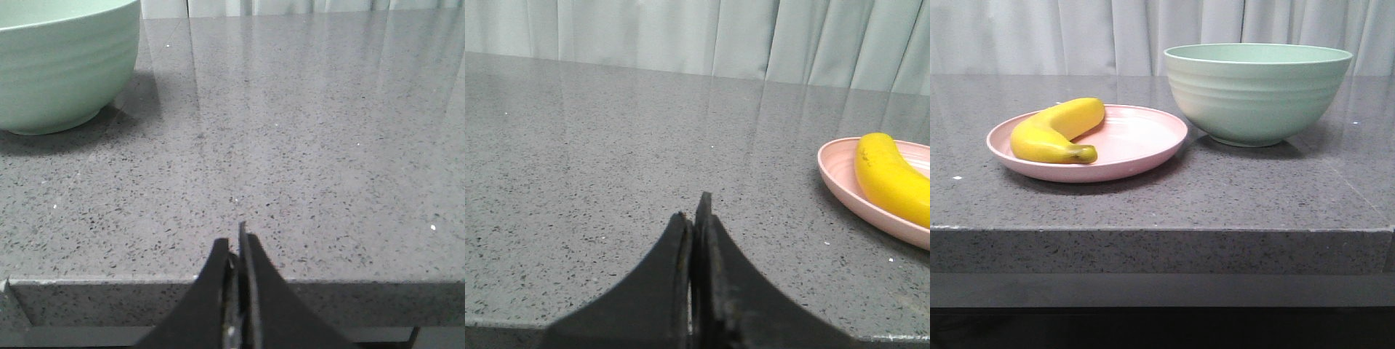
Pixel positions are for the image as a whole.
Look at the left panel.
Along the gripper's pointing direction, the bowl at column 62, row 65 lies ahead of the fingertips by 0.159 m.
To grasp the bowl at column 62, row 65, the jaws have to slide left.
